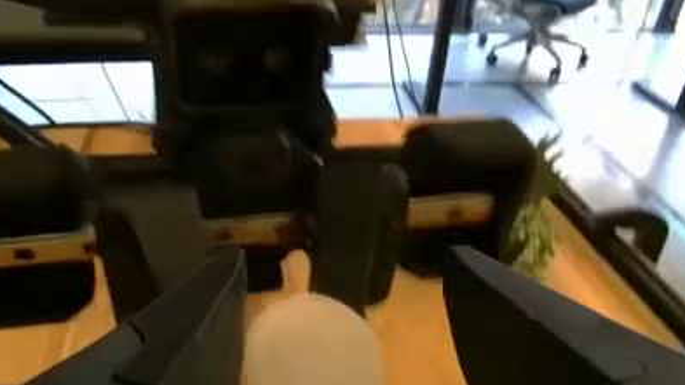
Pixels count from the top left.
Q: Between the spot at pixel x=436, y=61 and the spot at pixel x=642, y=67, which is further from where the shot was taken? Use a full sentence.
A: Comparing how far the spot at pixel x=642, y=67 and the spot at pixel x=436, y=61 are from the camera, the farther is the spot at pixel x=642, y=67.
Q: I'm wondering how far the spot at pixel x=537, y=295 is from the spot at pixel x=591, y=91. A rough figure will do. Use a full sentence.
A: Going straight from the spot at pixel x=591, y=91 to the spot at pixel x=537, y=295 covers 144 inches.
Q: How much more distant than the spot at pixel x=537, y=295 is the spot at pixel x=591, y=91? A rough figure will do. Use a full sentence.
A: The additional distance from the camera to the spot at pixel x=591, y=91, beyond the spot at pixel x=537, y=295, is 130 inches.
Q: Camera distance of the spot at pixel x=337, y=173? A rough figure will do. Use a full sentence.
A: The spot at pixel x=337, y=173 has a depth from the camera of 7 inches.
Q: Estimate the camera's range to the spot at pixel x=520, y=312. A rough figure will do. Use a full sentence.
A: Along the camera's viewing axis, the spot at pixel x=520, y=312 is 3 inches out.
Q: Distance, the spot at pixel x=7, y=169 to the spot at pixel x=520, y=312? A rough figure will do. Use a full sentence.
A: A string stretched from the spot at pixel x=7, y=169 to the spot at pixel x=520, y=312 would measure 6 inches.
